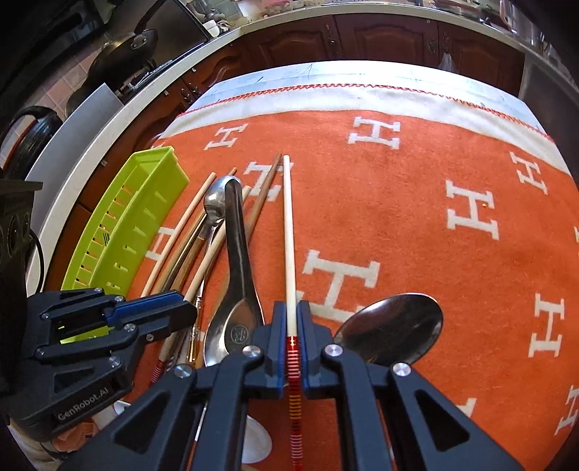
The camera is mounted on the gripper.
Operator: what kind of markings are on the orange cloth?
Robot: white H-like shapes
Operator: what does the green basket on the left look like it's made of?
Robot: It looks like it's made of plastic.
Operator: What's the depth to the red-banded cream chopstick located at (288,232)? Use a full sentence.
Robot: The camera's distance to the red-banded cream chopstick located at (288,232) comes out to 0.143 meters.
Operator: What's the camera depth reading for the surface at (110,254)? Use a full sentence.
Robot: The surface at (110,254) appears at a camera distance of 0.153 meters.
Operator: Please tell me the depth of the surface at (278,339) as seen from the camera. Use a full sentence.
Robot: From where the picture was taken, the surface at (278,339) is about 0.088 meters away.
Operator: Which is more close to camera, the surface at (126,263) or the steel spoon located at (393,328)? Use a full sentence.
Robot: The surface at (126,263) and the steel spoon located at (393,328) differ in depth, and the closer of them is the steel spoon located at (393,328).
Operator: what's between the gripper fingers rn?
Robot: a chopstick
